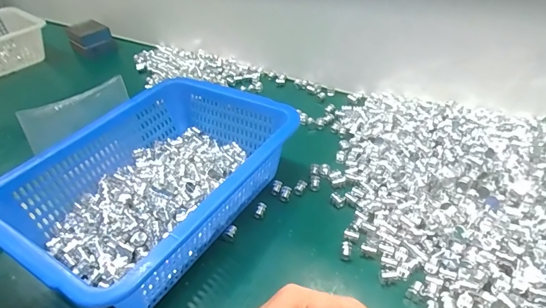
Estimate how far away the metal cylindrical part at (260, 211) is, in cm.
46.4
